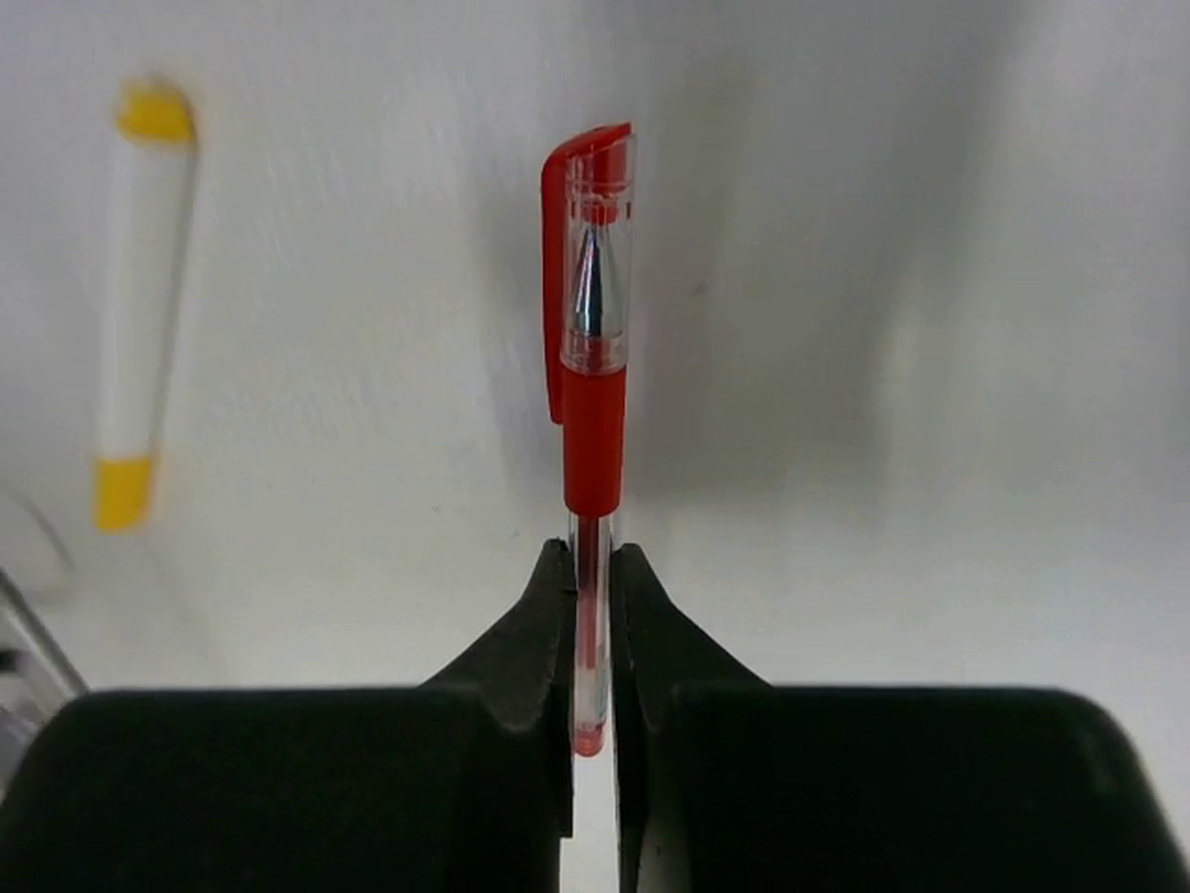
The breadth of the yellow-capped pen seen at 155,121 is about 1.6 centimeters.
Between the yellow-capped pen seen at 155,121 and the red pen seen at 588,168, the lens is nearest to the red pen.
